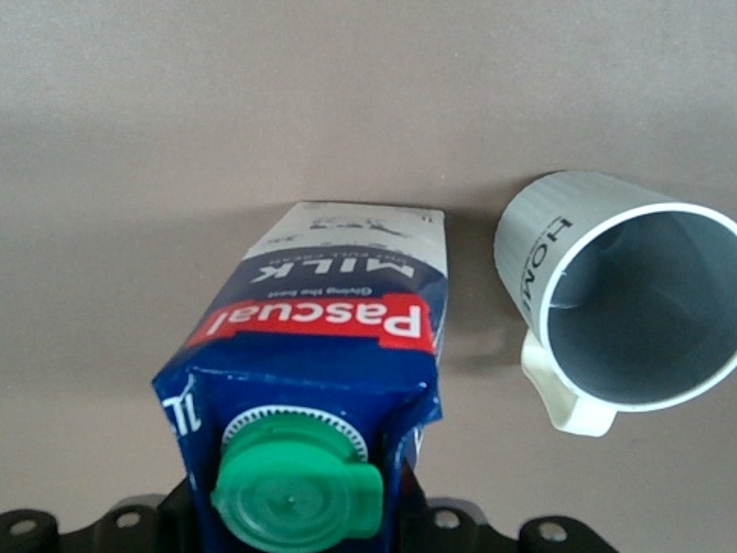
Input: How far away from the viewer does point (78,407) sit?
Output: From the viewpoint of this photo, point (78,407) is 338 mm away.
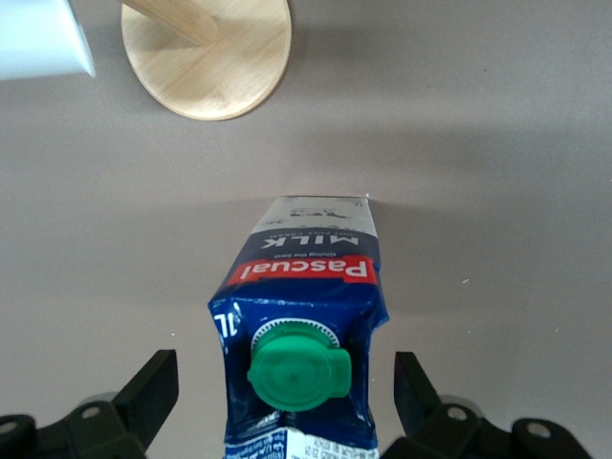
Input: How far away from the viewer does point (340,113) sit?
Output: From the viewpoint of this photo, point (340,113) is 288 mm away.
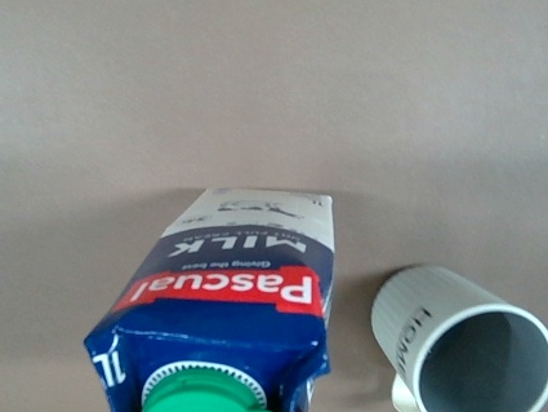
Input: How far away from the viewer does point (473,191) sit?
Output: From the viewpoint of this photo, point (473,191) is 362 mm away.
